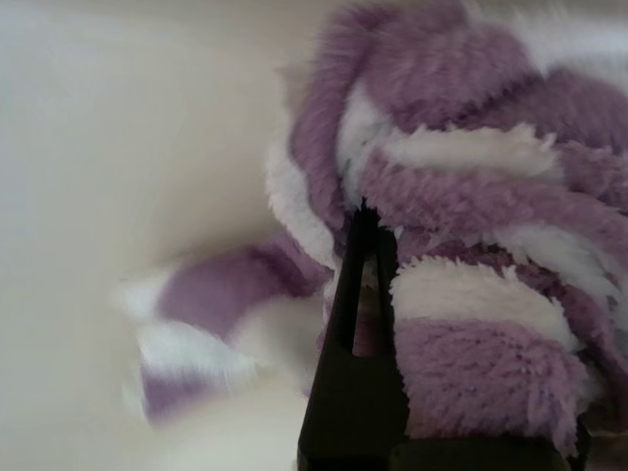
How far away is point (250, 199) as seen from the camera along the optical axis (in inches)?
7.11

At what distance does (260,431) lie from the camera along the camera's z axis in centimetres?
19.9

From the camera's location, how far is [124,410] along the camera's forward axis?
0.207 metres

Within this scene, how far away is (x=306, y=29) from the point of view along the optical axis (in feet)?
0.538

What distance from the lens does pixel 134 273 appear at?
0.648 feet

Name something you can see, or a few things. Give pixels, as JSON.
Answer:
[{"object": "towel", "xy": [521, 201]}]

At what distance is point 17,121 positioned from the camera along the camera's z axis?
0.194 m

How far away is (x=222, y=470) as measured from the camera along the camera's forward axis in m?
0.207
